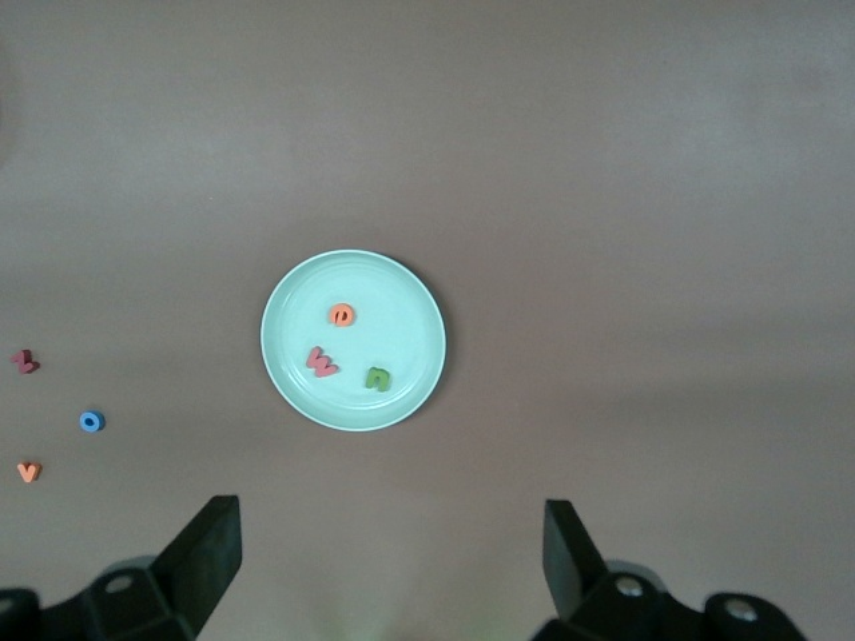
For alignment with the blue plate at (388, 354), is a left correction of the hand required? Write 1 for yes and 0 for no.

1

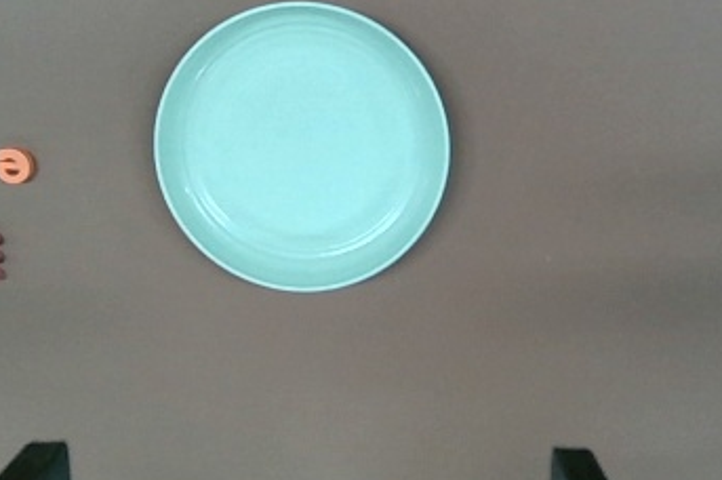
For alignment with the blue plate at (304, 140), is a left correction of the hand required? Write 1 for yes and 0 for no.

1

